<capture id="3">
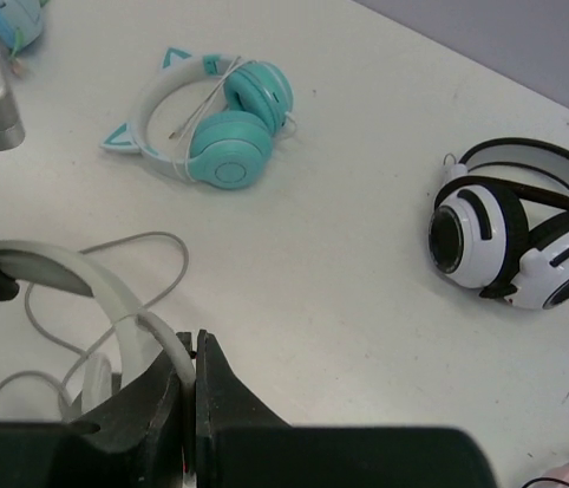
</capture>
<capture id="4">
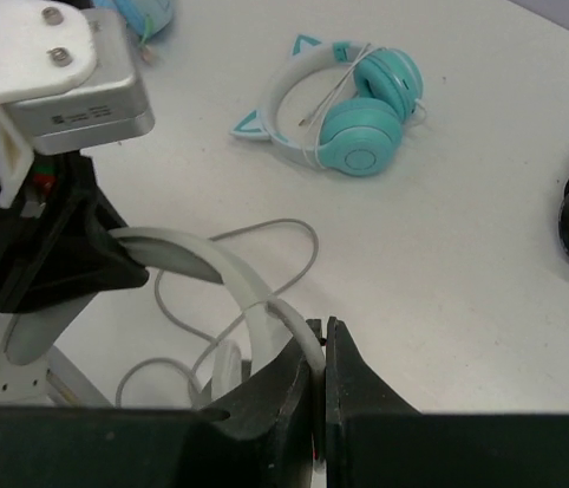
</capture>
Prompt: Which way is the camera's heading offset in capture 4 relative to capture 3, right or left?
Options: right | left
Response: left

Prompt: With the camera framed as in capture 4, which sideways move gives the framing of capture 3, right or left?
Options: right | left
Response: right

